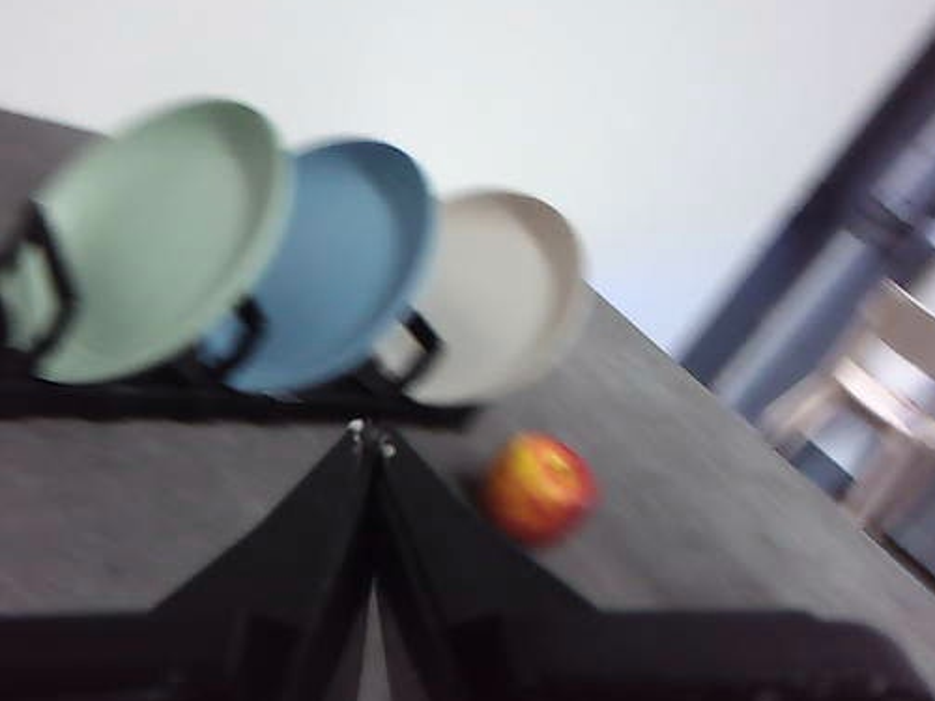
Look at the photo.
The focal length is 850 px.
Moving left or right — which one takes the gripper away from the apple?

left

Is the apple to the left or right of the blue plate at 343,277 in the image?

right

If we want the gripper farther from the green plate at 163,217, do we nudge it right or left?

right

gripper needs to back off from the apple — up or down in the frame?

up

